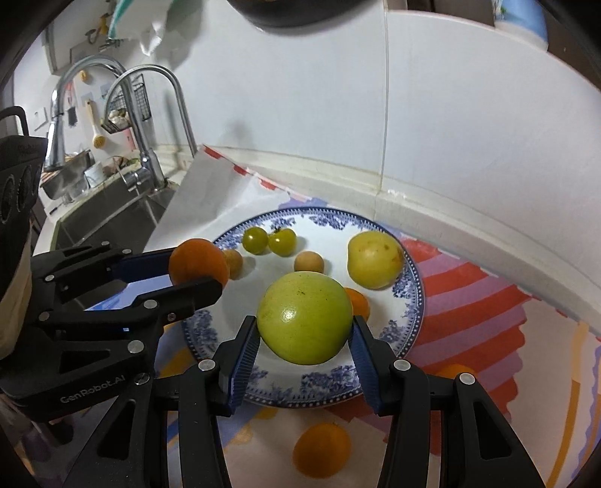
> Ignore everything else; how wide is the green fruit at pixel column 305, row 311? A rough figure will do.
I'd put it at 5 centimeters.
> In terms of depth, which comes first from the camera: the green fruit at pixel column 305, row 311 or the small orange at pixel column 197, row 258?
It looks like the green fruit is nearer.
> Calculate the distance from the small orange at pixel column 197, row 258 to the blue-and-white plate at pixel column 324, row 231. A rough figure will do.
About 15 centimeters apart.
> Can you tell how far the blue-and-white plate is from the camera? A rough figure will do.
Maybe 25 centimeters.
